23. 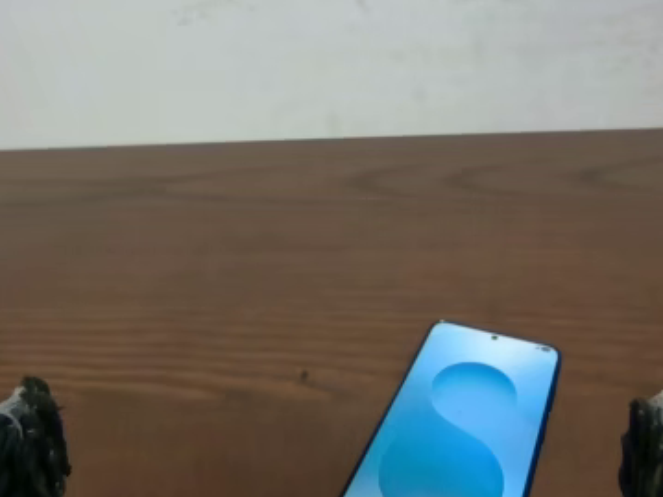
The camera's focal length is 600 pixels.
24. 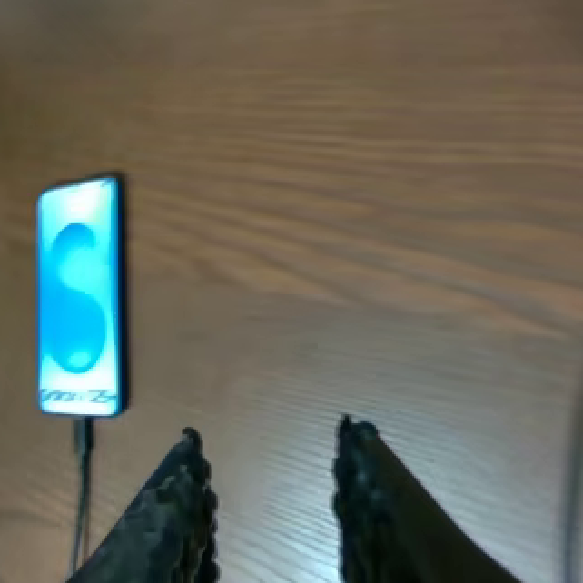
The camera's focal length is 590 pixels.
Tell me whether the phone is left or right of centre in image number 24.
left

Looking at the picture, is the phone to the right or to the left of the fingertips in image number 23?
right

